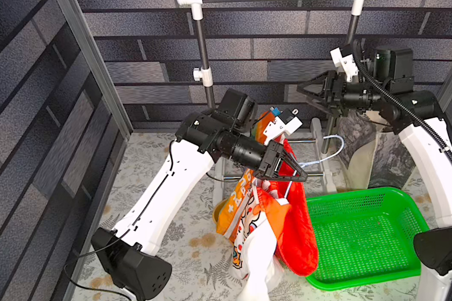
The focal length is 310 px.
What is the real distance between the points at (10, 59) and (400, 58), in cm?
81.0
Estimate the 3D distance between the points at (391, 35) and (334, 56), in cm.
42.4
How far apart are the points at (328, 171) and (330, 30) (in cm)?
45.4
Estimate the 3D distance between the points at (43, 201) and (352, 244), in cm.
85.0
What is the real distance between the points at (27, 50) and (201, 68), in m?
0.404
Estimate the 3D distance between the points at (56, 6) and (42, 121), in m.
0.325
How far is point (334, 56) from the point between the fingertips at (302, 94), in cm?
10.5
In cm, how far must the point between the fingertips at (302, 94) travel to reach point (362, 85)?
13.6
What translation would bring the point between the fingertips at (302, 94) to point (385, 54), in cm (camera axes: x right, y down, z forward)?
13.4, -4.4, -13.8
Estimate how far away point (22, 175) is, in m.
0.722
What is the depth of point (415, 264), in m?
0.896
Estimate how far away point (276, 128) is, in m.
0.630
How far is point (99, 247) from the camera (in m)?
0.452
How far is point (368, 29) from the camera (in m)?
0.969
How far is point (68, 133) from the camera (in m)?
0.897
